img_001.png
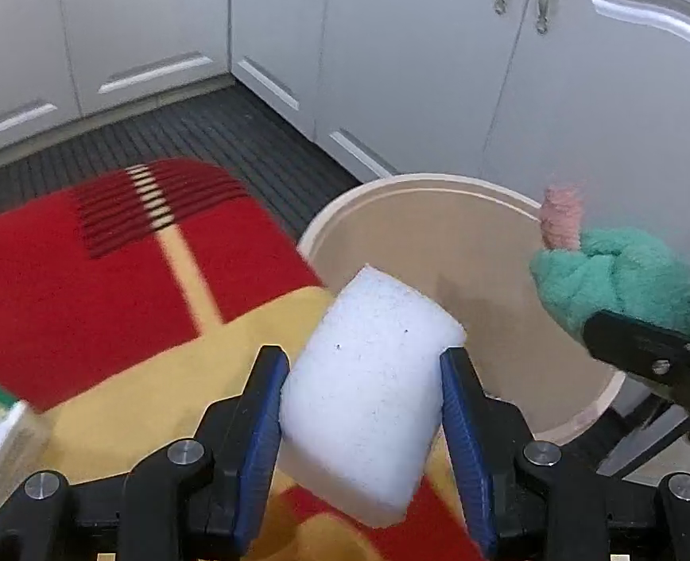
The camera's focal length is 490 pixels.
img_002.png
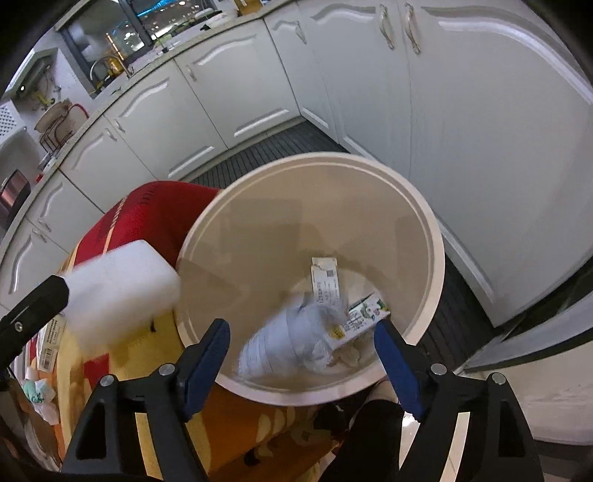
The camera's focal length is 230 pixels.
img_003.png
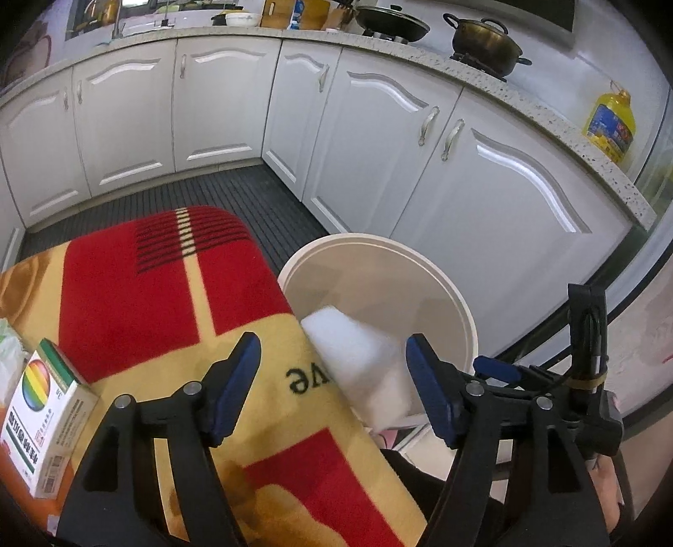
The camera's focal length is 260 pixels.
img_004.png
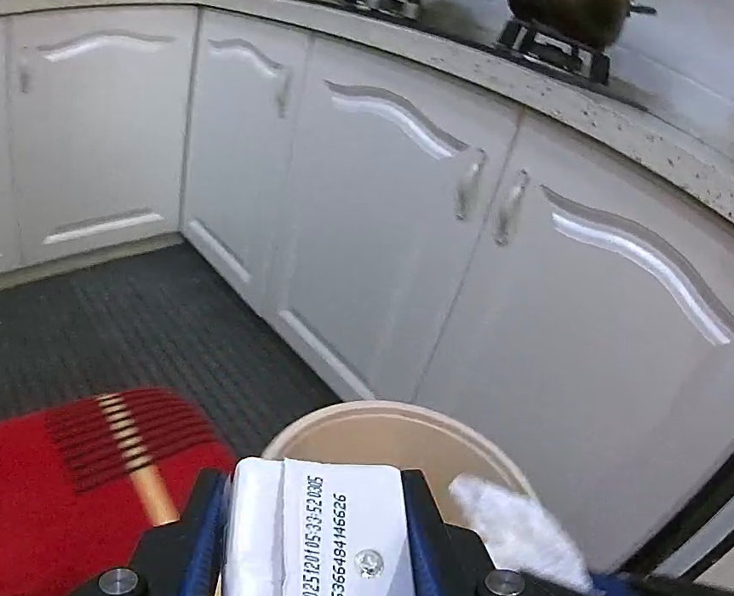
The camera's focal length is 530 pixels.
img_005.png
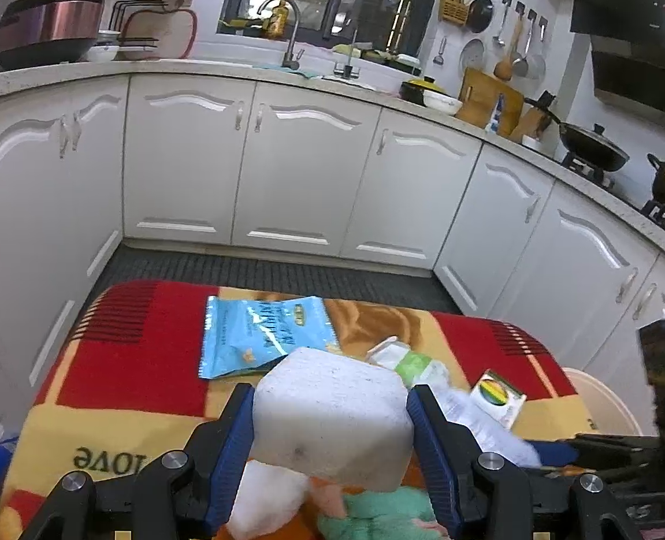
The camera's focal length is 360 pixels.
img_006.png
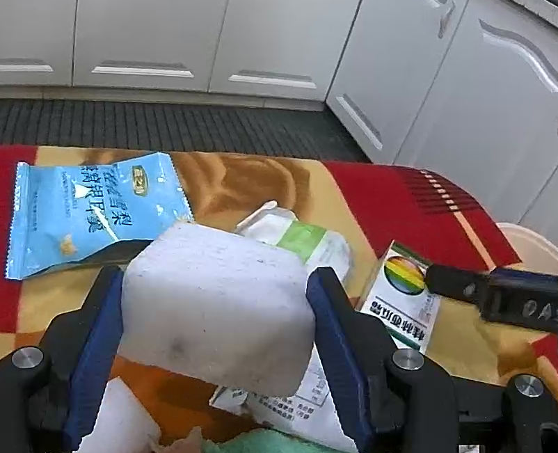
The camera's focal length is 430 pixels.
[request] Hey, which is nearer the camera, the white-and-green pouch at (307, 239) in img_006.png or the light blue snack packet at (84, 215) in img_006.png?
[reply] light blue snack packet
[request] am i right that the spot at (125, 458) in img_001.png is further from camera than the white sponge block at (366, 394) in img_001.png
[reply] Yes.
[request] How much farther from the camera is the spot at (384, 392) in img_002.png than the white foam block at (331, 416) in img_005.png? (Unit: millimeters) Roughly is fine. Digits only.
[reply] 294
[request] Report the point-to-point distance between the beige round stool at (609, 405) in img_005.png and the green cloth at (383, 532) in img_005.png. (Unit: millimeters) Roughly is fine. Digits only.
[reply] 614
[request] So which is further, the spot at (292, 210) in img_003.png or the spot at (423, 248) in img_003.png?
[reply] spot at (292, 210) in img_003.png
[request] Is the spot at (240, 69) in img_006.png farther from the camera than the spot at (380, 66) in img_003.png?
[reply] Yes.
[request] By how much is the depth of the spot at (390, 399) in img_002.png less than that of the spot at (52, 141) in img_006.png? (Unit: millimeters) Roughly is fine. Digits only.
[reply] 672
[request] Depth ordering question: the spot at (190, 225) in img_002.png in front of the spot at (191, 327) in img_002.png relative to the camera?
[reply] No.
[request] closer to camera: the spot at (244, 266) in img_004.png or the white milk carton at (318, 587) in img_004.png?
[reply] white milk carton at (318, 587) in img_004.png
